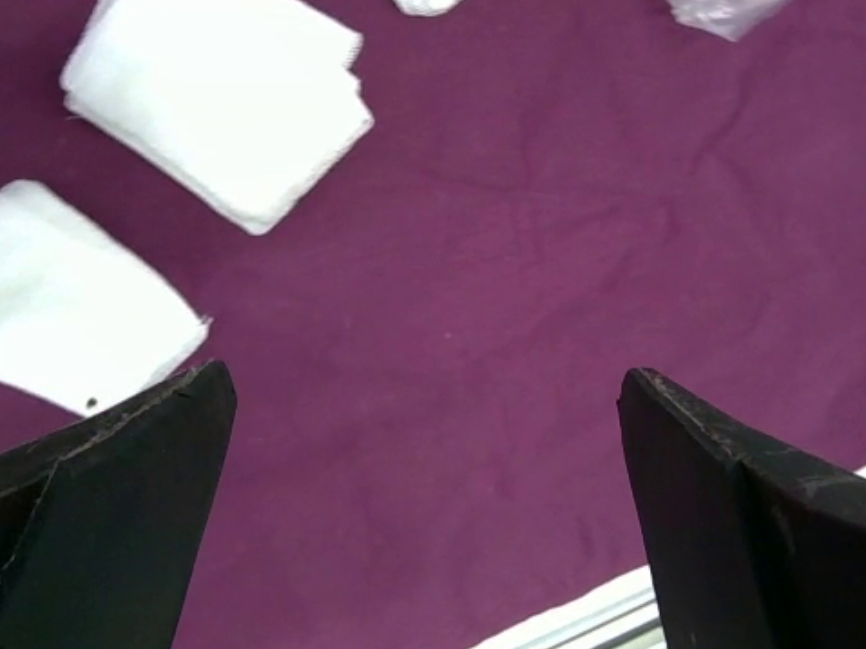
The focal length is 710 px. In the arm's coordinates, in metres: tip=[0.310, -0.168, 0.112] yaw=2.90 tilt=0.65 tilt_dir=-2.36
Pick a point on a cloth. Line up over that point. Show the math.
Cloth: pixel (20, 296)
Going straight down, the gripper lands at: (329, 261)
Gap right in the picture ≈ -0.088 m
Gap up in the picture ≈ 0.002 m
Picture right, in the arm's axes = (cos(yaw), sin(yaw)) = (cos(2.90), sin(2.90)) = (-0.971, 0.239)
Picture up, in the arm's axes = (-sin(yaw), cos(yaw)) = (-0.239, -0.971)
Move = gap right × picture right + gap up × picture up = -0.088 × (-0.971, 0.239) + 0.002 × (-0.239, -0.971) = (0.085, -0.023) m
New position = tip + move = (0.310, -0.168) + (0.085, -0.023) = (0.395, -0.191) m
Length of the move = √(0.085² + (-0.023)²) = 0.088 m
Lined up before the move (within 0.02 m)? 0.088 ≥ 0.02, so no
